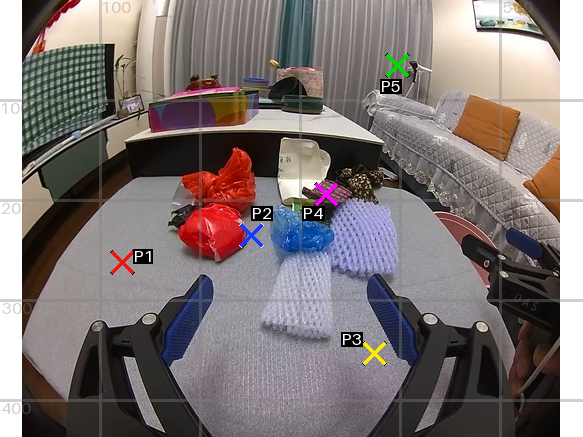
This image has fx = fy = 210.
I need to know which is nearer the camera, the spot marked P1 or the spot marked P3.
spot marked P3
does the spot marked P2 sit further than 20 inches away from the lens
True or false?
false
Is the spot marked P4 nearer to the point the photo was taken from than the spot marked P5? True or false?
true
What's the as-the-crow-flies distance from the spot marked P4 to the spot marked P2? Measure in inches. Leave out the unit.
4.9
